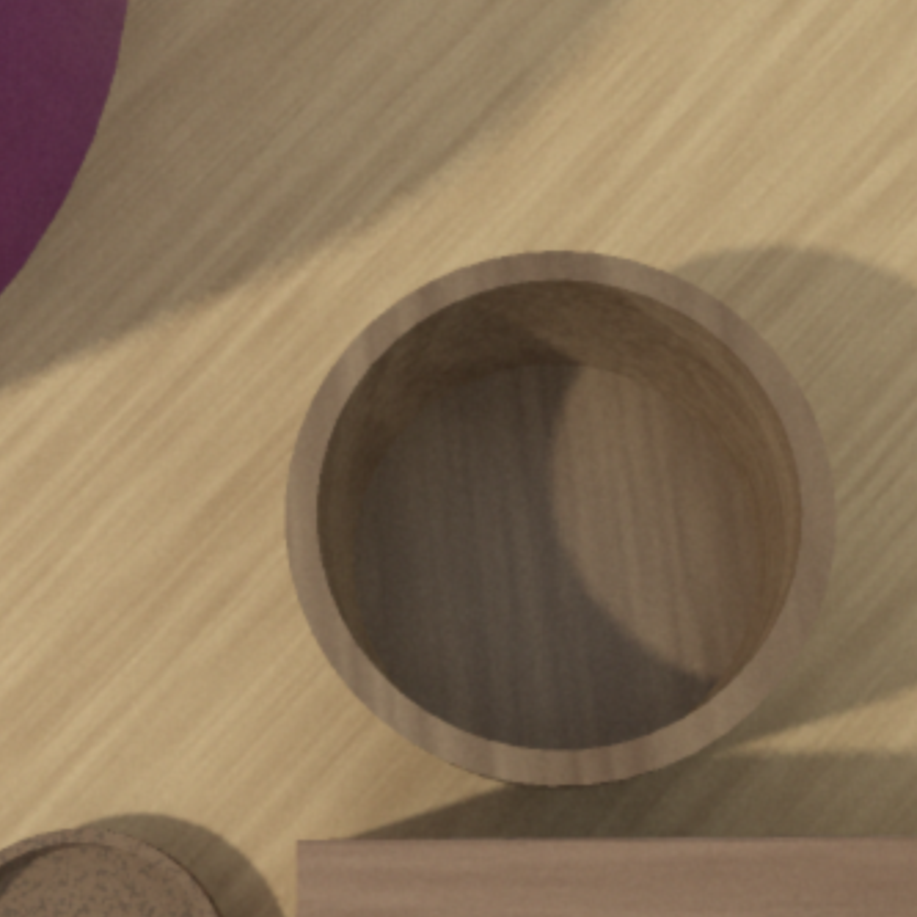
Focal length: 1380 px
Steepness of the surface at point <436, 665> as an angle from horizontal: 0°
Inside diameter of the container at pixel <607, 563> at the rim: 6.6 centimeters
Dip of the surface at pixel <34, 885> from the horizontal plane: 0°
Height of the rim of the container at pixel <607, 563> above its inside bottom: 3.5 centimeters
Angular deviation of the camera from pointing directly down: 16°
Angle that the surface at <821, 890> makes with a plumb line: 90°
